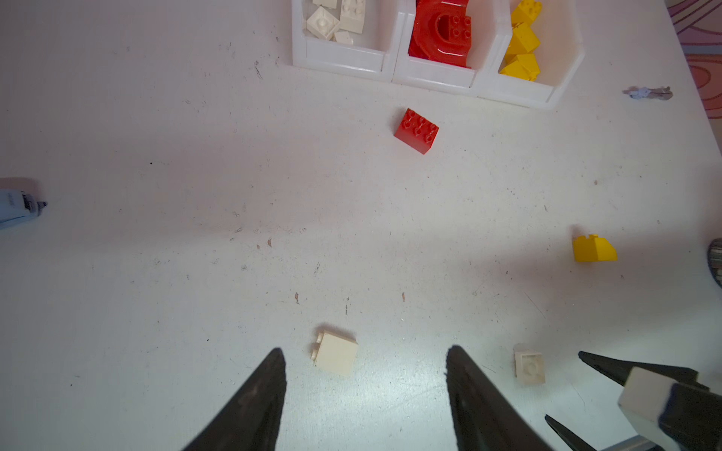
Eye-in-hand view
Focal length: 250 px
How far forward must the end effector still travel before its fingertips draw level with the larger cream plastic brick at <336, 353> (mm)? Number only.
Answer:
112
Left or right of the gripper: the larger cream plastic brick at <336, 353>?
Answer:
left
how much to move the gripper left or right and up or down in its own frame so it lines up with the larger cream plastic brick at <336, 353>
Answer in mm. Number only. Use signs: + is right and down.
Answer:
-26, 141
